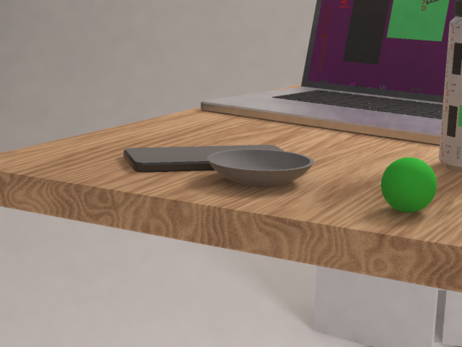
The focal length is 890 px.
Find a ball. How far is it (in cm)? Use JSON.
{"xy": [408, 184], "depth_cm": 62.2}
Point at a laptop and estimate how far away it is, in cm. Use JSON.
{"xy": [364, 72], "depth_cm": 121.4}
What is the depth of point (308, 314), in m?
2.325
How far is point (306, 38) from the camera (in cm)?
367.3
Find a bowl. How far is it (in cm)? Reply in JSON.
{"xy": [260, 163], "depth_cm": 75.7}
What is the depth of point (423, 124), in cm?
96.4
